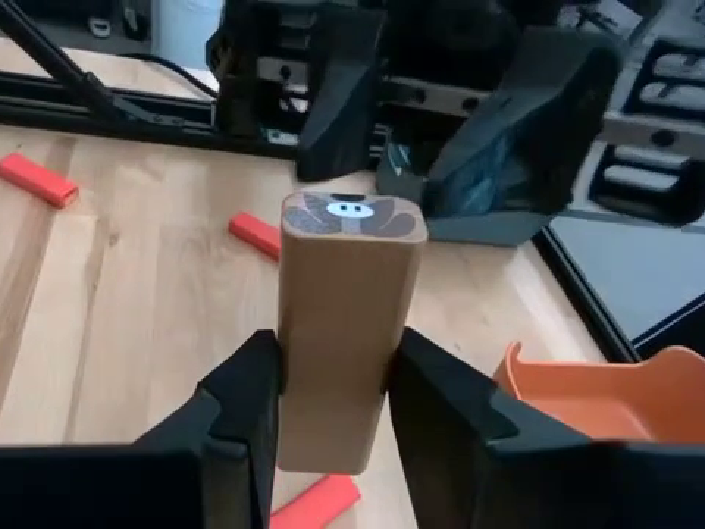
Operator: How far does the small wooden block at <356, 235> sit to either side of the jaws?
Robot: I need to move sideways to line up with the small wooden block at <356, 235>, and the move is 0.2 centimetres to the right.
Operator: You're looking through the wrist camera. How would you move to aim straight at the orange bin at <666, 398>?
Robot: In the wrist camera view, aligning the jaws with the orange bin takes a move of 31.5 centimetres to the right and 19.2 centimetres down.
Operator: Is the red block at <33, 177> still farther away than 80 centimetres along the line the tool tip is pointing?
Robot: No.
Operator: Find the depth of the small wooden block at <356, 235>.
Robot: The small wooden block at <356, 235> is at a depth of 8.4 centimetres.
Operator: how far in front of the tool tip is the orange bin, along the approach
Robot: Counting only the direction the gripper points, the orange bin is ahead of the jaw tips by 24.1 centimetres.
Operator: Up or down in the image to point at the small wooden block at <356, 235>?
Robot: In the camera picture, the vertical way to aim at the small wooden block at <356, 235> is up.
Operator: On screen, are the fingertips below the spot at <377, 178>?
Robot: Yes.
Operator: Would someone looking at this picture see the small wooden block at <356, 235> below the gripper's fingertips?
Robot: No.
